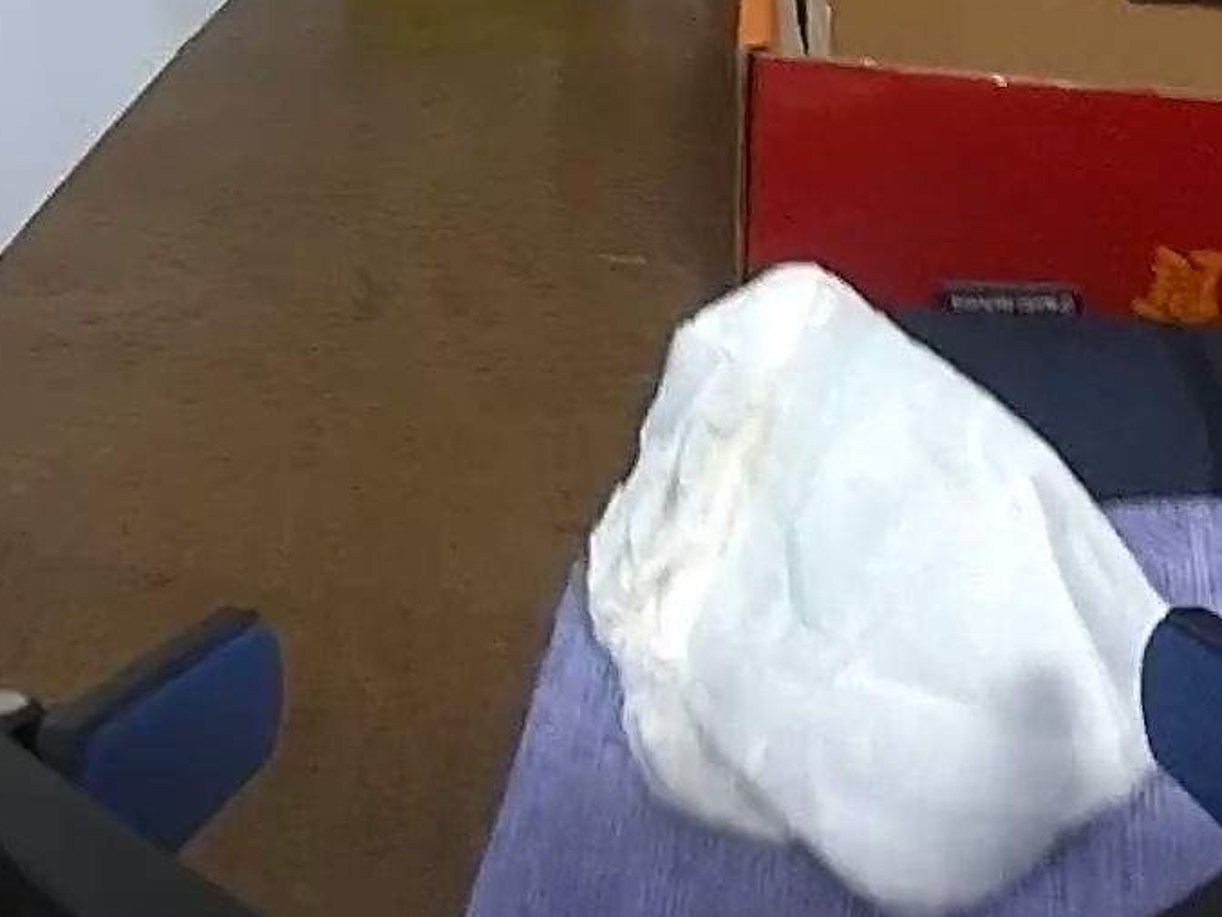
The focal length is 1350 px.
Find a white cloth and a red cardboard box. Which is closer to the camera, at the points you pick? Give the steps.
White cloth: at (870, 623), depth ≈ 19.7 cm
Red cardboard box: at (1011, 141), depth ≈ 26.1 cm
Comparison: 19.7 < 26.1
Closer to the camera: white cloth
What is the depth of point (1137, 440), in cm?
22.2
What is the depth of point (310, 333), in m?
0.303
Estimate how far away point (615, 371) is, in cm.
29.3
